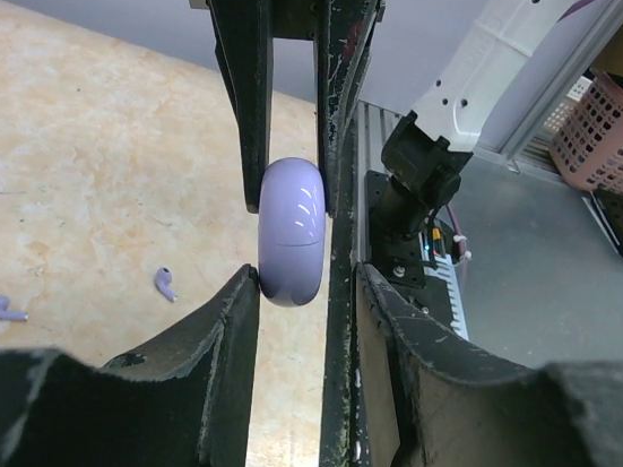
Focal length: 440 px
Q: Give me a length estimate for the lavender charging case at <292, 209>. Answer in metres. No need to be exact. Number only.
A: 0.05
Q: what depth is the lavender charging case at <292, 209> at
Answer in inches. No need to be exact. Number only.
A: 5
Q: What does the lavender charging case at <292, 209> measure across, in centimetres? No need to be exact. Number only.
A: 2
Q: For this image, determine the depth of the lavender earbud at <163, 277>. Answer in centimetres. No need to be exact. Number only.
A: 40
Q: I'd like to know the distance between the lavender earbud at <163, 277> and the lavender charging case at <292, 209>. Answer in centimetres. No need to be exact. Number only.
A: 31
